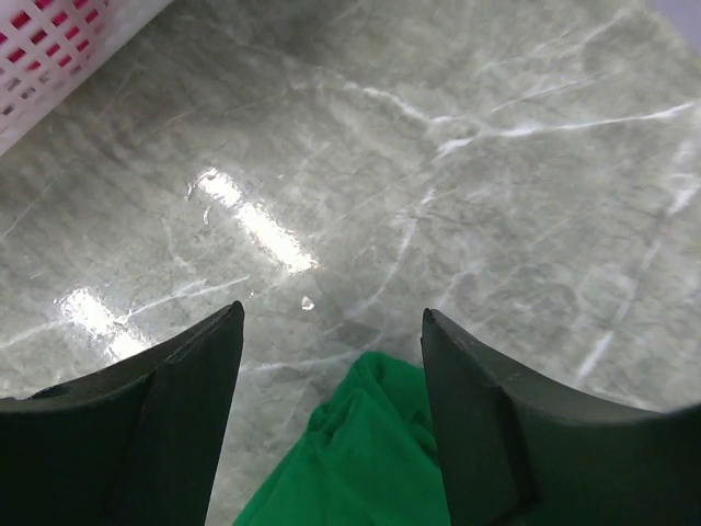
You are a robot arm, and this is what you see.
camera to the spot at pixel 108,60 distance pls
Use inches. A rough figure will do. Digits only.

9

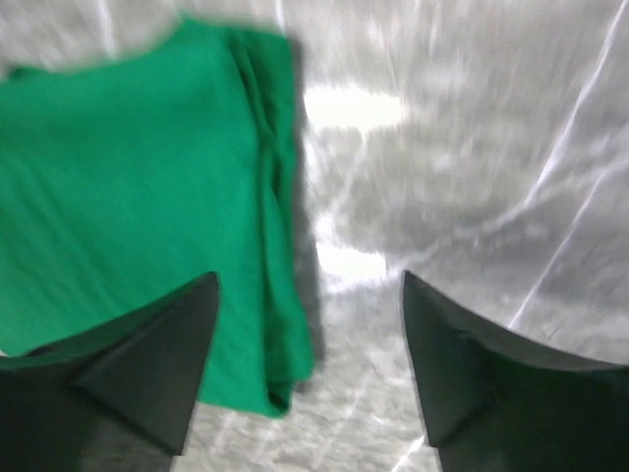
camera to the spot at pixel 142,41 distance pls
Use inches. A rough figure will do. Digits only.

8

